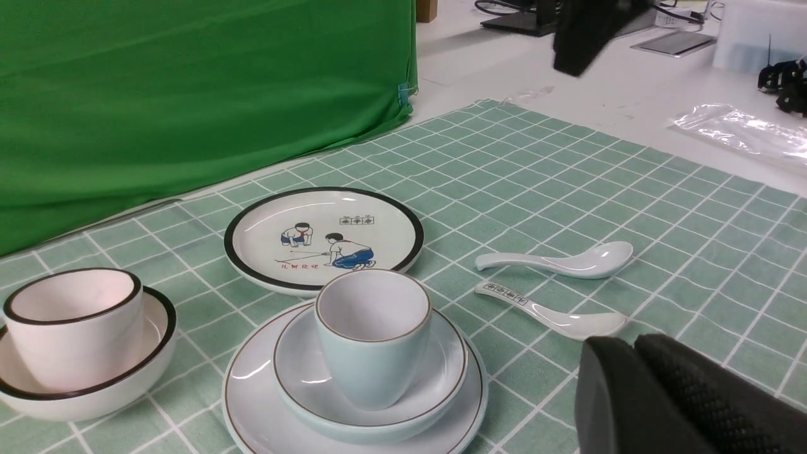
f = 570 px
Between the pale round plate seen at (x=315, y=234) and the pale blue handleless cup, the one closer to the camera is the pale blue handleless cup.
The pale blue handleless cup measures 6.7 centimetres across.
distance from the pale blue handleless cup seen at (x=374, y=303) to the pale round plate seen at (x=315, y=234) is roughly 21.3 centimetres
